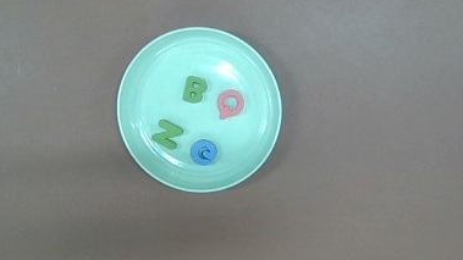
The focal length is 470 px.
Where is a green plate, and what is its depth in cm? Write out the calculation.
Pixel: (199, 104)
Edge pixels: (199, 28), (199, 192)
Size in pixels = 192 - 28 = 164 px
True size ≈ 19.8 cm
Distance = focal length * true size / size in pixels = 470 * 19.8 / 164 = 56.7 cm
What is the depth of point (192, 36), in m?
0.563
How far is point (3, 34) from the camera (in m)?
0.581
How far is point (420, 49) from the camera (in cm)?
57.7
